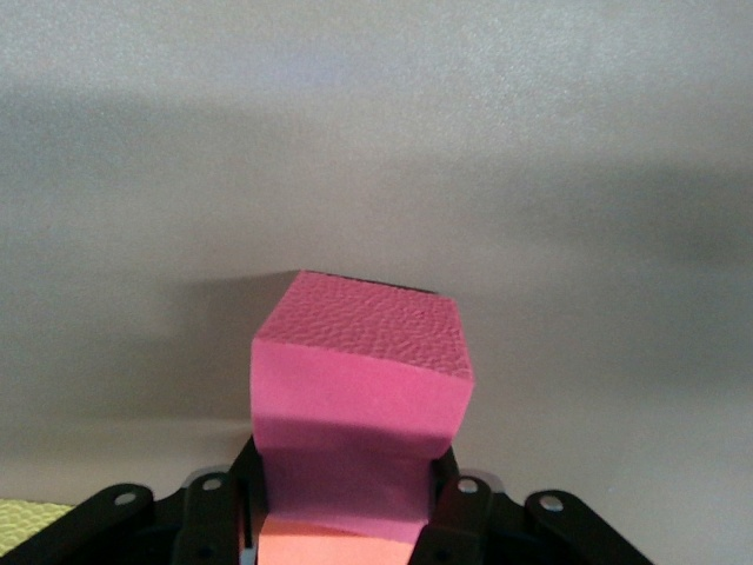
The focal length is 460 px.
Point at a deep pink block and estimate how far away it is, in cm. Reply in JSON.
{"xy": [361, 376], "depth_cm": 12.0}
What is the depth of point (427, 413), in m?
0.12
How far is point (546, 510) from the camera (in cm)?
10.5
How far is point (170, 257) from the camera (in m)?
0.17
